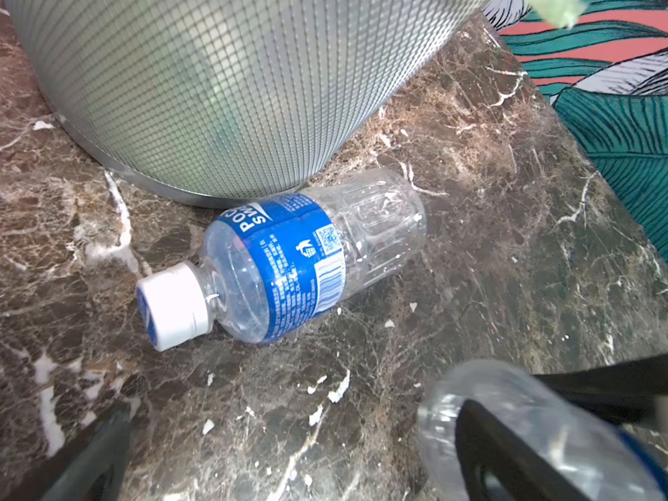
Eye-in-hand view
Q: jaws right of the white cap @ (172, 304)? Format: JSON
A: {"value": true}
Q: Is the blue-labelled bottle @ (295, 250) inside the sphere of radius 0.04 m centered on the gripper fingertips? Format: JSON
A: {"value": false}
